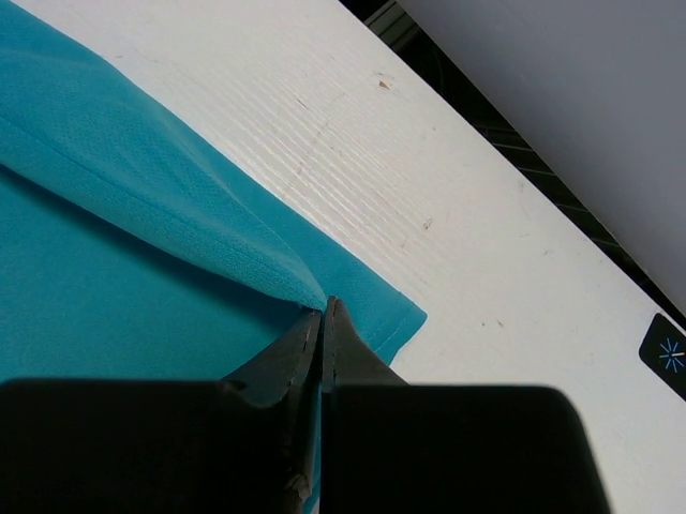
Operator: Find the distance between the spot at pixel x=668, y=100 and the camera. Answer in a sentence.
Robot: The depth is 7.7 in.
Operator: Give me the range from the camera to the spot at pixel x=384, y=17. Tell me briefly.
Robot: Estimated at 9.6 in.
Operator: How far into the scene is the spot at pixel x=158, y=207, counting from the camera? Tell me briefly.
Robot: Close to 6.2 in.
